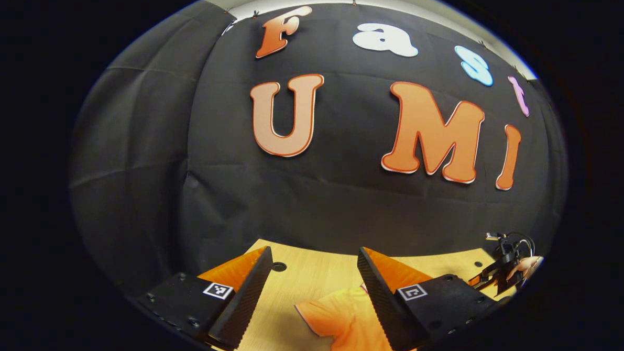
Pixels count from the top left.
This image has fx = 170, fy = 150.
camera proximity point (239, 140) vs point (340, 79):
point (340, 79)
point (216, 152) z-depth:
57.7 centimetres
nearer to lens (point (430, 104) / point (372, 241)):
point (430, 104)
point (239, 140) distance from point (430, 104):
68.7 centimetres
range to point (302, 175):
55.8 centimetres
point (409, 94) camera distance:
39.0 centimetres
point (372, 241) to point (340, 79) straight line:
64.1 centimetres
